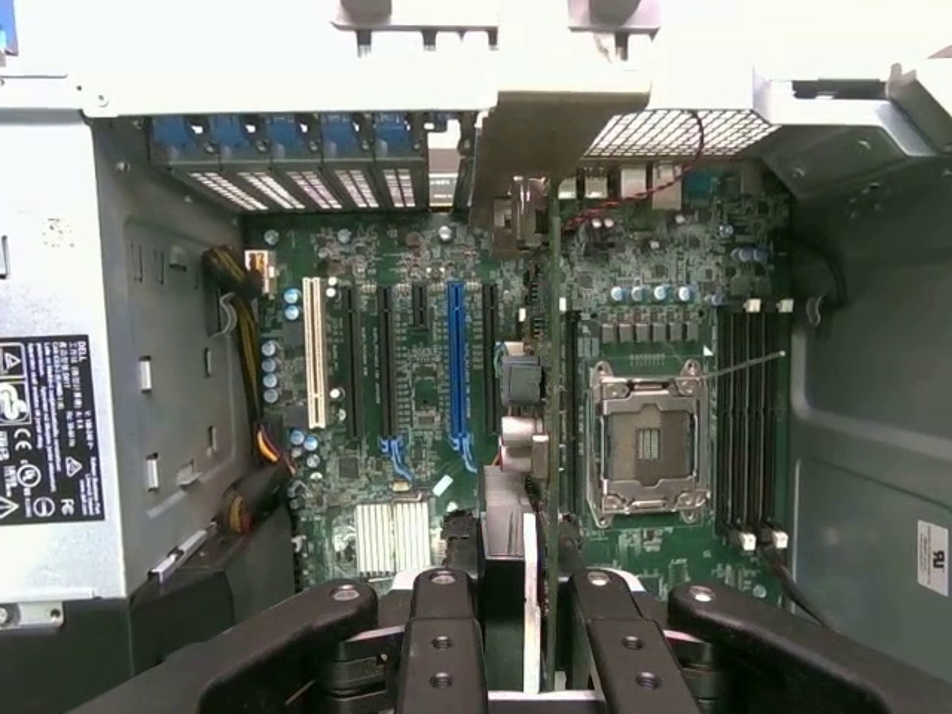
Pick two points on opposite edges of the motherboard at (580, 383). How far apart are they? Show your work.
Real span ≈ 31.6 cm
Endpoints: (262, 383), (786, 383)
Span in pixels = 786 - 262 = 524 px
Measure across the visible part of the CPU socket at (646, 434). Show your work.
Real span ≈ 8.4 cm
Endpoints: (646, 377), (648, 513)
Span in pixels = √((648 - 646)² + (513 - 377)²) = 136 px
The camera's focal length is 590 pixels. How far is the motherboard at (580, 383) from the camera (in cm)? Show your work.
Distance from the camera = focal length × real span / span in pixels = 590 × 31.6 / 524 = 35.6 cm
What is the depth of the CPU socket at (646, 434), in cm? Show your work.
Distance from the camera = focal length × real span / span in pixels = 590 × 8.4 / 136 = 36.4 cm
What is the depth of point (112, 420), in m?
0.20
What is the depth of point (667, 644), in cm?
8.4
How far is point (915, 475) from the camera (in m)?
0.27
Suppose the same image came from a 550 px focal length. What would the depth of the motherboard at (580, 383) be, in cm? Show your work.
Distance from the camera = focal length × real span / span in pixels = 550 × 31.6 / 524 = 33.2 cm
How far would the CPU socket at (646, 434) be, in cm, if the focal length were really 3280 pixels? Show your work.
Distance from the camera = focal length × real span / span in pixels = 3280 × 8.4 / 136 = 202.6 cm
